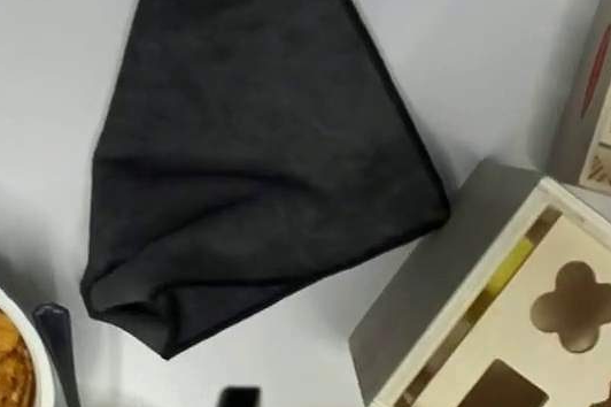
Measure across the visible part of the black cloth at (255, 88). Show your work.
Real span ≈ 18.0 cm
Opposite edges: (92, 167), (369, 34)
Span in pixels = √((369 − 92)² + (167 − 34)²) = 307 px
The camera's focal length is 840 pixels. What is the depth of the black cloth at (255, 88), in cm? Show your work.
Depth = focal length × real span ÷ span in pixels = 840 × 18.0 ÷ 307 = 49.3 cm
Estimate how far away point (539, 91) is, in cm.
51.3
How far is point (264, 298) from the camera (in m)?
0.531
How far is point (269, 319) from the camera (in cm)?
53.7
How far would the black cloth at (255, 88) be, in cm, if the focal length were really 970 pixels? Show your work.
Depth = focal length × real span ÷ span in pixels = 970 × 18.0 ÷ 307 = 56.9 cm
